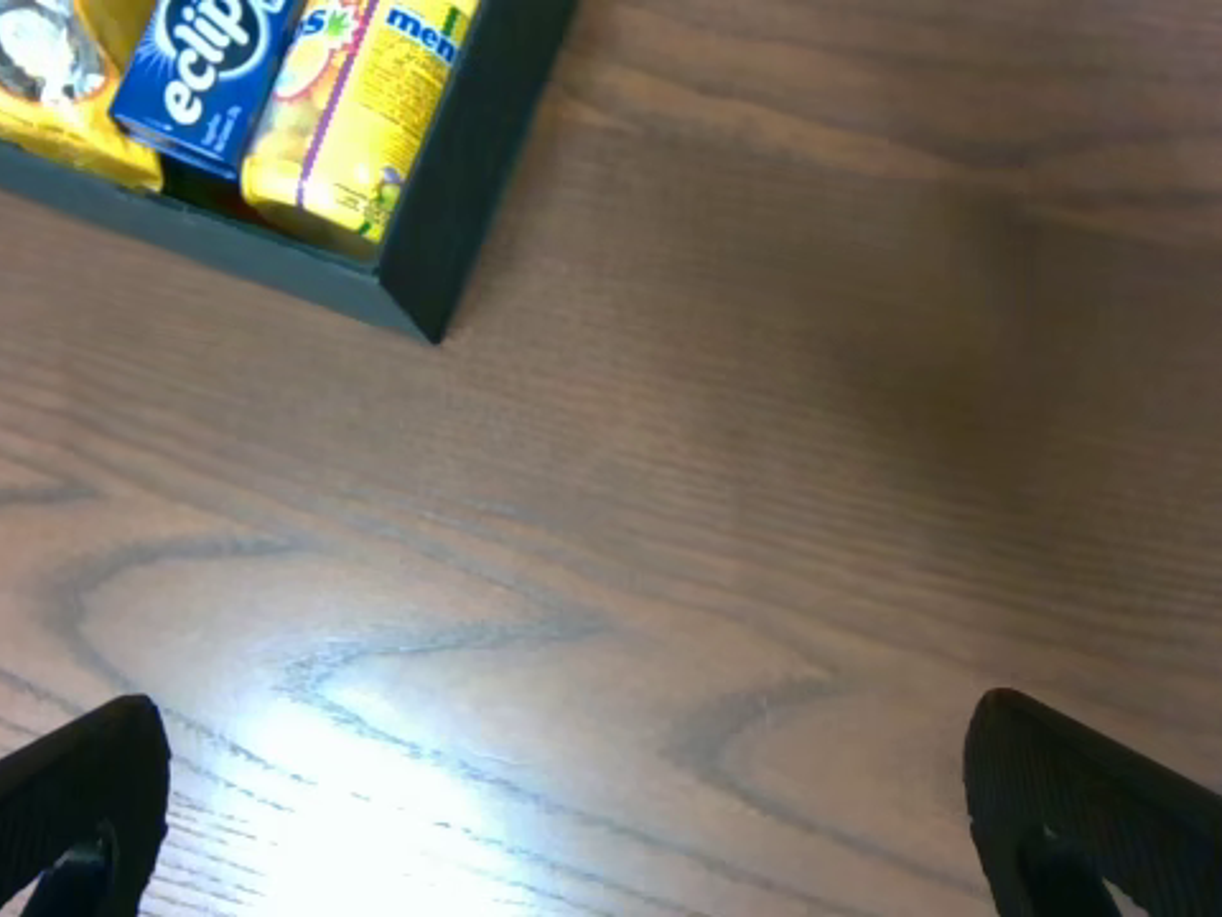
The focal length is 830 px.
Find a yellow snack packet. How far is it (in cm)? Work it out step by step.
Pixel: (372, 54)
Edge pixels: (280, 74), (424, 133)
Span in the image = √((424 − 280)² + (133 − 74)²) = 156 px
Real span ≈ 4.3 cm
Depth = focal length × real span ÷ span in the image = 830 × 4.3 ÷ 156 = 22.9 cm
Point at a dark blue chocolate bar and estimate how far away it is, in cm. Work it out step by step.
Pixel: (197, 85)
Edge pixels: (140, 42), (265, 91)
Span in the image = √((265 − 140)² + (91 − 42)²) = 134 px
Real span ≈ 3.9 cm
Depth = focal length × real span ÷ span in the image = 830 × 3.9 ÷ 134 = 24.2 cm
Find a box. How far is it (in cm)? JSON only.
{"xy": [395, 291], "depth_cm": 23.8}
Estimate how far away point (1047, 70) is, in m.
0.301
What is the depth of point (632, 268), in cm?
30.1
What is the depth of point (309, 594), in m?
0.295
